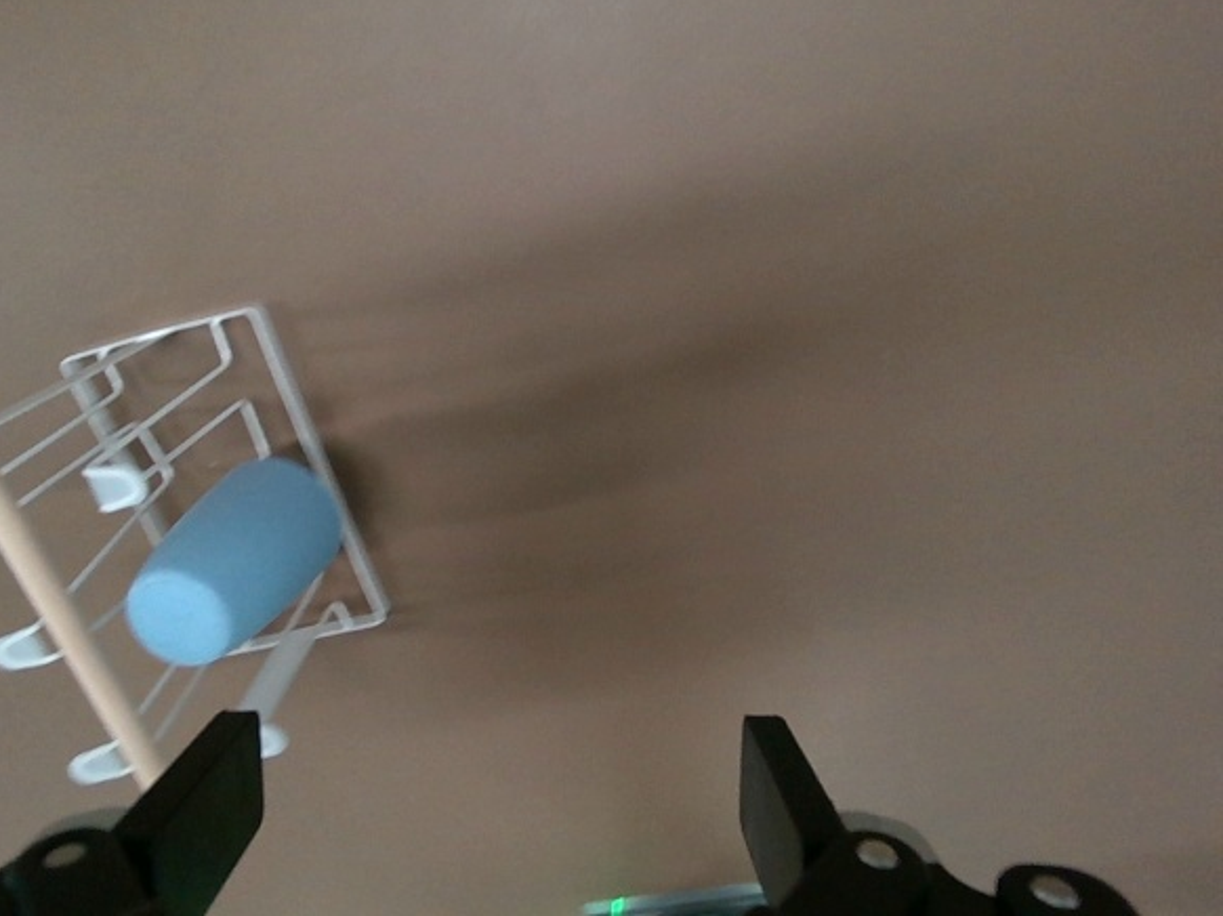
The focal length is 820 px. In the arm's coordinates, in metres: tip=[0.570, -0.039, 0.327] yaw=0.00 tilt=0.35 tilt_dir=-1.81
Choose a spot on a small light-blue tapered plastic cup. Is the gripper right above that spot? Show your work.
Small light-blue tapered plastic cup: at (234, 561)
Spot straight below the gripper: (585, 292)
Offset right in the image ≈ -0.168 m
Offset up in the image ≈ -0.103 m
Image right, in the arm's axes = (cos(yaw), sin(yaw)) = (cos(0.00), sin(0.00)) = (1.000, 0.000)
Image up, in the arm's axes = (-sin(yaw), cos(yaw)) = (0.000, 1.000)
Move = offset right × image right + offset up × image up = -0.168 × (1.000, 0.000) + (-0.103) × (0.000, 1.000) = (-0.168, -0.103) m
Target = tip + move = (0.570, -0.039) + (-0.168, -0.103) = (0.402, -0.142) m
Distance to move = √((-0.168)² + (-0.103)²) = 0.197 m
Lined up (within 0.02 m)? 0.197 ≥ 0.02, so no
